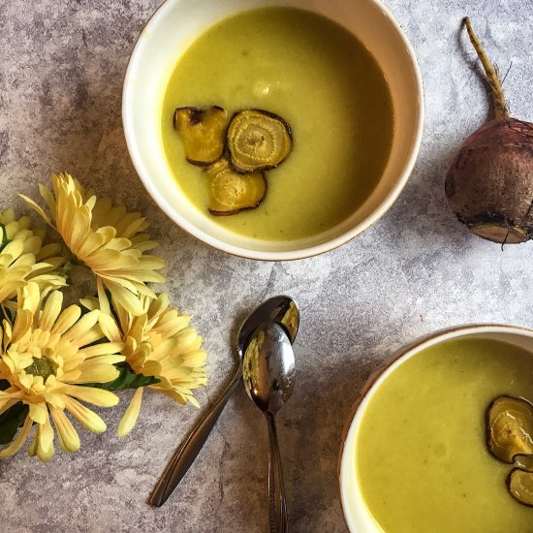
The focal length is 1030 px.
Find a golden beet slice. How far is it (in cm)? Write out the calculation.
Position in the image: (258, 141)
Endpoints: (228, 146), (290, 134)
Span in the image = √((290 - 228)² + (146 - 134)²) = 63 px
True span ≈ 3.4 cm
Distance = focal length · true span / span in the image = 1030 · 3.4 / 63 = 55.6 cm
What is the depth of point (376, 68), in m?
0.566
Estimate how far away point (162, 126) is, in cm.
57.2
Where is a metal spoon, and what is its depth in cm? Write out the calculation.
Position in the image: (208, 420)
Endpoints: (154, 503), (286, 297)
Span in the image = √((286 - 154)² + (503 - 297)²) = 245 px
True span ≈ 14.3 cm
Distance = focal length · true span / span in the image = 1030 · 14.3 / 245 = 60.1 cm
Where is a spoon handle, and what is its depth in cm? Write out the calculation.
Position in the image: (190, 448)
Endpoints: (152, 504), (241, 370)
Span in the image = √((241 - 152)² + (504 - 370)²) = 161 px
True span ≈ 9.5 cm
Distance = focal length · true span / span in the image = 1030 · 9.5 / 161 = 60.8 cm
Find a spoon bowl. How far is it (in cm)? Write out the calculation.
Position in the image: (269, 367)
Endpoints: (268, 412), (269, 322)
Span in the image = √((269 - 268)² + (412 - 322)²) = 90 px
True span ≈ 5.2 cm
Distance = focal length · true span / span in the image = 1030 · 5.2 / 90 = 59.5 cm
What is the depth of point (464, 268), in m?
0.611
